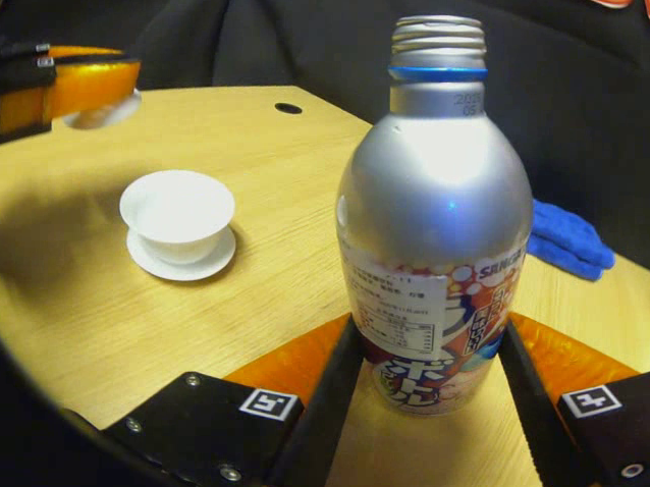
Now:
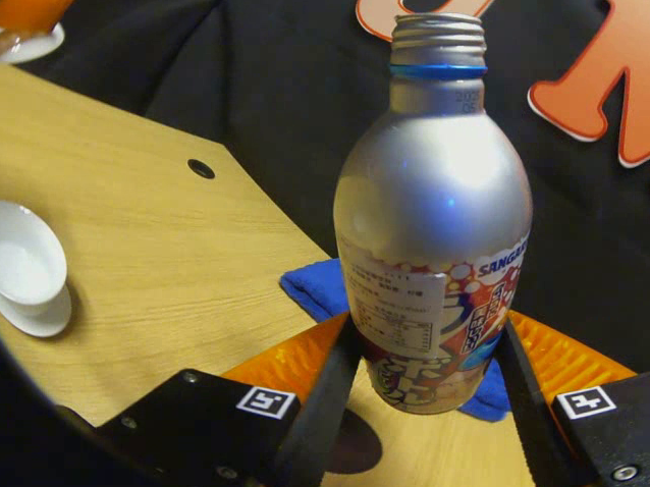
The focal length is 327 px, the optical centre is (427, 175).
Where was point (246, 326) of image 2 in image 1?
hidden
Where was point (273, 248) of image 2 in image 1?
hidden
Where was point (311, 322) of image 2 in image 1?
hidden
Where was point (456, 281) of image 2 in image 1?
on the gripper
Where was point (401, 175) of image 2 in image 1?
moved
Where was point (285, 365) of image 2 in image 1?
on the gripper
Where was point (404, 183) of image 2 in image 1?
moved
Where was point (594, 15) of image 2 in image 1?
out of view
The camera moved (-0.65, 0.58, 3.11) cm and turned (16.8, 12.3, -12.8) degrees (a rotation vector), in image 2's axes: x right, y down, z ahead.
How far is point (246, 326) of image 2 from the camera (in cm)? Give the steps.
Match in image 1: hidden, so can't triangulate
Estimated depth ≈ 22.1 cm
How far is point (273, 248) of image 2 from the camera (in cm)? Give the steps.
Match in image 1: hidden, so can't triangulate
Estimated depth ≈ 37.6 cm
